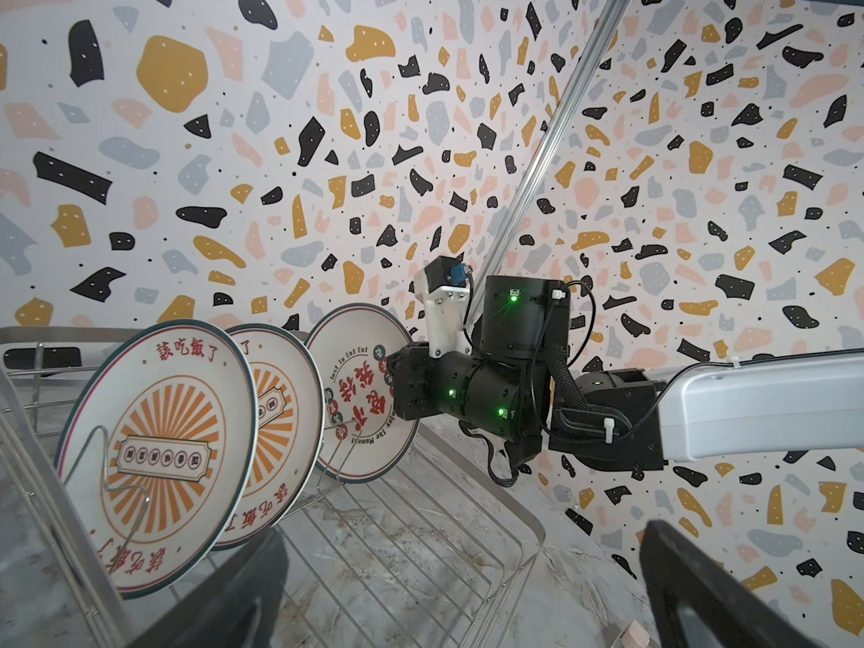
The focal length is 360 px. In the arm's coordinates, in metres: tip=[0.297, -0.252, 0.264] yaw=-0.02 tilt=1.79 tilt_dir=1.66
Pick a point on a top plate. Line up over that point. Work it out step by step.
Top plate: pixel (358, 333)
Spot straight below the gripper: below the image
Offset right in the image ≈ -0.105 m
Offset up in the image ≈ 0.366 m
Image right, in the arm's axes = (cos(yaw), sin(yaw)) = (cos(-0.02), sin(-0.02)) = (1.000, -0.020)
Image up, in the arm's axes = (-sin(yaw), cos(yaw)) = (0.020, 1.000)
Move = offset right × image right + offset up × image up = -0.105 × (1.000, -0.020) + 0.366 × (0.020, 1.000) = (-0.098, 0.368) m
New position = tip + move = (0.297, -0.252) + (-0.098, 0.368) = (0.199, 0.116) m
Distance to move = √((-0.098)² + 0.368²) = 0.381 m
Lined up already (within 0.02 m)? 0.381 ≥ 0.02, so no
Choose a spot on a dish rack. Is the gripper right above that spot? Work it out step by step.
Dish rack: pixel (412, 549)
Spot straight below the gripper: below the image
Offset right in the image ≈ 0.056 m
Offset up in the image ≈ 0.286 m
Image right, in the arm's axes = (cos(yaw), sin(yaw)) = (cos(-0.02), sin(-0.02)) = (1.000, -0.020)
Image up, in the arm's axes = (-sin(yaw), cos(yaw)) = (0.020, 1.000)
Move = offset right × image right + offset up × image up = 0.056 × (1.000, -0.020) + 0.286 × (0.020, 1.000) = (0.062, 0.285) m
New position = tip + move = (0.297, -0.252) + (0.062, 0.285) = (0.359, 0.033) m
Distance to move = √(0.062² + 0.285²) = 0.292 m
Lined up (within 0.02 m)? 0.292 ≥ 0.02, so no
